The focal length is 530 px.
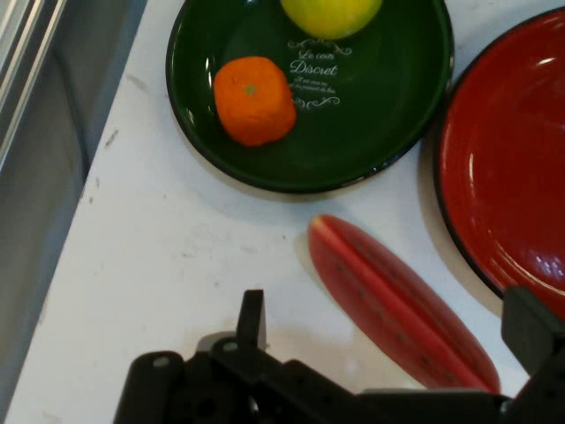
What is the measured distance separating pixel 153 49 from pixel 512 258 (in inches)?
13.45

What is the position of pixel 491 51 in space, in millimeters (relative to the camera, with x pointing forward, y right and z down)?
(389, 150, -116)

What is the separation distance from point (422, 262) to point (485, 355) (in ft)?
0.285

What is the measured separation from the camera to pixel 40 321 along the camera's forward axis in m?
0.433

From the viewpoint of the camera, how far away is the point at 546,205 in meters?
0.390

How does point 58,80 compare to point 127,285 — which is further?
point 58,80

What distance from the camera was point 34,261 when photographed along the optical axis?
767 millimetres

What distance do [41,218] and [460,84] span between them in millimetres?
601

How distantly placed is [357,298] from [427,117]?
14.3 cm

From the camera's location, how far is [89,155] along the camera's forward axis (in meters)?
0.814

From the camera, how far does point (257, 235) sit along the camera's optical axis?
0.423 metres

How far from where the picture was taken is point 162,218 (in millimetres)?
437

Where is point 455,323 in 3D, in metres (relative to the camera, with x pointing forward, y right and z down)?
(0.346, 0.111, 0.072)

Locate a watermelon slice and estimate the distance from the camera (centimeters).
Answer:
(398,309), 32.6 centimeters

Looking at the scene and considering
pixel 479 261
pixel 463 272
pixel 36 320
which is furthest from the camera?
pixel 36 320

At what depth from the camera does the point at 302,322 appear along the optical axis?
0.403m

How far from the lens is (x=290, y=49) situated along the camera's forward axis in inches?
17.80

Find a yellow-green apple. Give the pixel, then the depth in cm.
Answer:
(330, 13), 39.3 cm

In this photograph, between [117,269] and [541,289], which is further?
[117,269]

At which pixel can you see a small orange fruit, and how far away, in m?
(254, 100), 0.394 m
